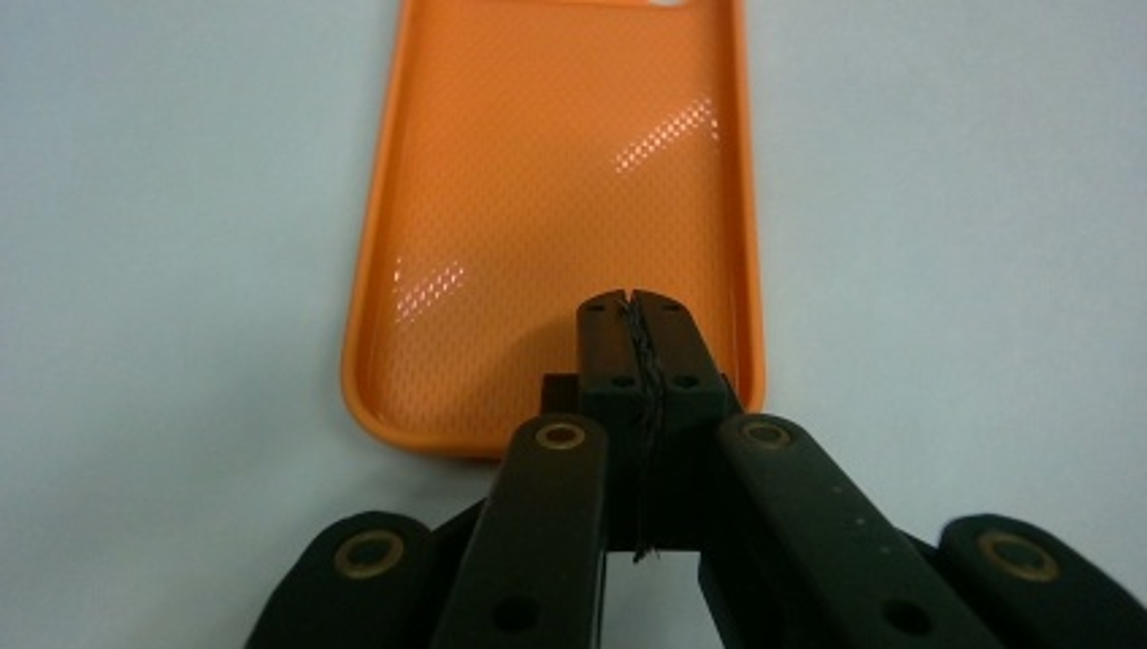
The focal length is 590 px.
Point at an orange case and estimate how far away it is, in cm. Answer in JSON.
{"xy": [564, 187], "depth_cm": 12.5}
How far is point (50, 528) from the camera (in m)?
0.102
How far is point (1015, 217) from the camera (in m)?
0.128
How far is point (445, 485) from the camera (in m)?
0.106
